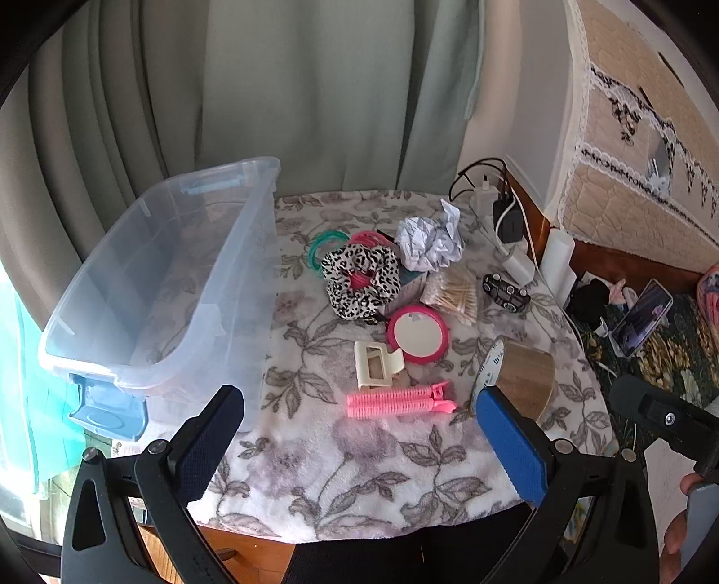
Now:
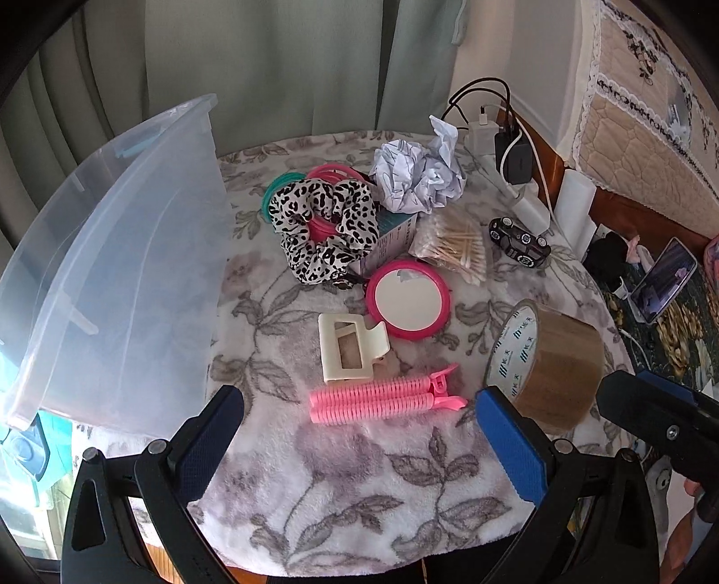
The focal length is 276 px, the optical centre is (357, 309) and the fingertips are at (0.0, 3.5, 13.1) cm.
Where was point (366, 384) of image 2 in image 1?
[387, 390]
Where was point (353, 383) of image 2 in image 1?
[378, 389]
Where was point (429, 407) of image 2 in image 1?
[430, 408]
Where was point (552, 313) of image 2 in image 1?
[521, 346]
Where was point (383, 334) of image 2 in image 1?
[400, 356]
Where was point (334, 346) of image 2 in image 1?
[366, 364]
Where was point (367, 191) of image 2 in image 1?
[394, 255]
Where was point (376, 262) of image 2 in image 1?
[395, 306]
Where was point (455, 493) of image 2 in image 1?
[448, 472]
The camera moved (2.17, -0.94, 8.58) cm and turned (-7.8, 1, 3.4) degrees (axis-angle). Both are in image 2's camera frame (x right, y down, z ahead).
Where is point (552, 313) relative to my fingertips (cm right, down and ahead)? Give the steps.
Match in image 1: (521, 346)
Lens distortion: too large to triangulate
Depth by eye ≈ 14.0 cm
Right of the camera ≈ 12.1 cm
Down from the camera ≈ 0.3 cm
From the fingertips = (right, down, depth) − fingertips = (12.1, 0.3, 14.0) − (0.0, 3.5, 13.1) = (12.1, -3.2, 0.9) cm
Between the fingers? no
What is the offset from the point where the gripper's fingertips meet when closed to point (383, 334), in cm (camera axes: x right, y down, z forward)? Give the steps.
Match in image 1: (400, 356)
Lens distortion: too large to triangulate
Depth by eye ≈ 18.9 cm
Right of the camera = (x − centre x) × depth ÷ focal length = (383 − 357) × 18.9 ÷ 276 = 1.8 cm
Down from the camera = (y − centre y) × depth ÷ focal length = (334 − 309) × 18.9 ÷ 276 = 1.7 cm
From the fingertips = (right, down, depth) − fingertips = (1.8, 1.7, 18.9) − (0.0, 3.5, 13.1) = (1.8, -1.8, 5.8) cm
Between the fingers? no
